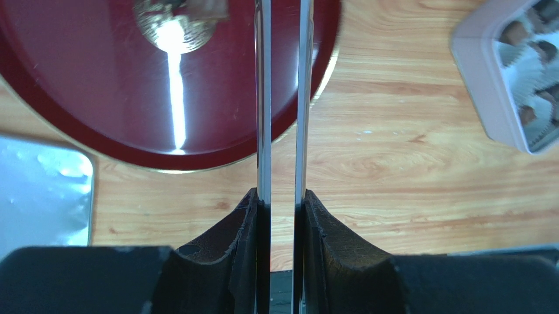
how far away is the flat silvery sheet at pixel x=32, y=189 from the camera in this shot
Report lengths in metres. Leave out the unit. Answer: 0.294
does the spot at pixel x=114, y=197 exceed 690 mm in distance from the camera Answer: no
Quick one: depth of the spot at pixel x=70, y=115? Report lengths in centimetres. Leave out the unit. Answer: 26.9
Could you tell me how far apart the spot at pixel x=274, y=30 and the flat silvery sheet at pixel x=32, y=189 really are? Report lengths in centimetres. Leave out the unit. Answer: 29.9
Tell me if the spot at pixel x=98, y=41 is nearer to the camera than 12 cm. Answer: no
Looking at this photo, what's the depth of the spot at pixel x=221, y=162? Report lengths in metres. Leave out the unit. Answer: 0.302
